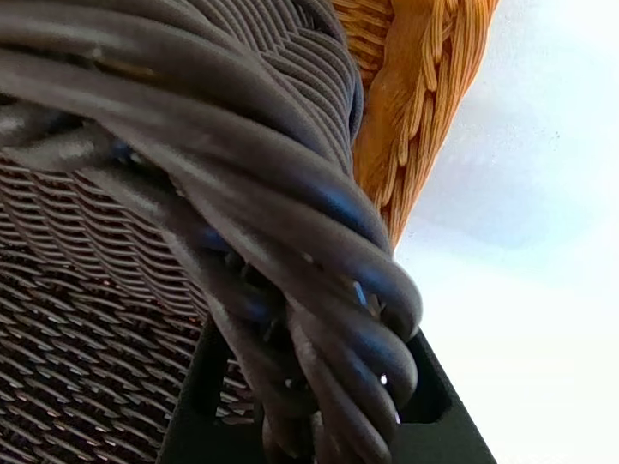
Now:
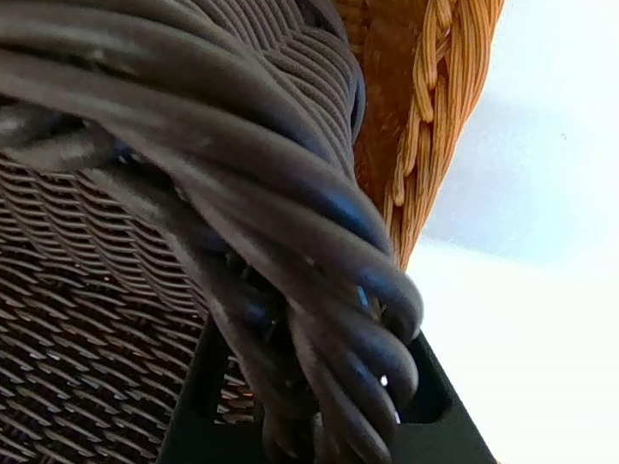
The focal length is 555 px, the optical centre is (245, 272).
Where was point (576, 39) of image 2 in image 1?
[565, 56]
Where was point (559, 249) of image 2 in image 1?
[541, 252]
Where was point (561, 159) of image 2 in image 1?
[546, 167]
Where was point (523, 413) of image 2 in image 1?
[501, 411]
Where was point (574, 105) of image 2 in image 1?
[561, 116]
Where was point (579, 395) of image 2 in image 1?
[555, 397]
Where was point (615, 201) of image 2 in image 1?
[595, 210]
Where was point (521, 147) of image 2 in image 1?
[511, 153]
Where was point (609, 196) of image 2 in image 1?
[589, 204]
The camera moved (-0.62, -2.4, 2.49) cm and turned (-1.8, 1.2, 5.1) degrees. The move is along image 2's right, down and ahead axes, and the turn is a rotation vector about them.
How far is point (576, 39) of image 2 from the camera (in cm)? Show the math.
In image 1: (565, 56)
Lens distortion: small
Corrected for the turn = (565, 56) rotated by (1.8, -1.2, -5.1) degrees = (533, 11)
Disparity in x = 533 - 576 = -43 px
Pixels from centre = 533 - 245 = 288 px
Depth = (focal length × move right - pixels from centre × move ahead) / disparity = (555 × (-0.62) - 288 × 2.49) / (-43) = (-344.1 - 717.12) / (-43) = -1061.22 / (-43) = 24.7 cm
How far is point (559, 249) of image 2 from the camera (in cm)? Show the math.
In image 1: (541, 252)
Lens distortion: small
Corrected for the turn = (541, 252) rotated by (1.8, -1.2, -5.1) degrees = (523, 209)
Disparity in y = 209 - 249 = -40 px
Pixels from centre = 209 - 272 = -63 px
Depth = (focal length × move down - pixels from centre × move ahead) / disparity = (555 × (-2.4) - (-63) × 2.49) / (-40) = (-1332 - (-156.87)) / (-40) = -1175.13 / (-40) = 29.4 cm
